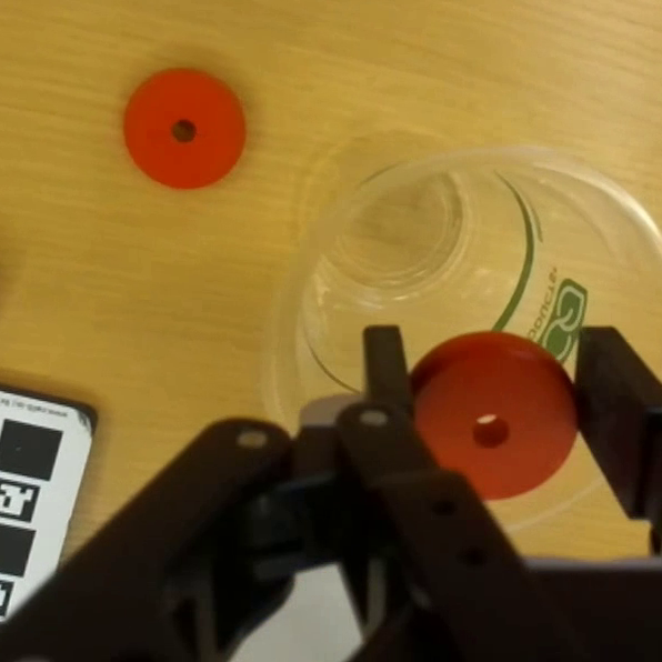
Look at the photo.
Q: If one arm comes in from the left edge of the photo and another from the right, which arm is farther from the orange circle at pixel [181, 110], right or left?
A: Right
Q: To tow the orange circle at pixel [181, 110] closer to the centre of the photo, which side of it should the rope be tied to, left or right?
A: Right
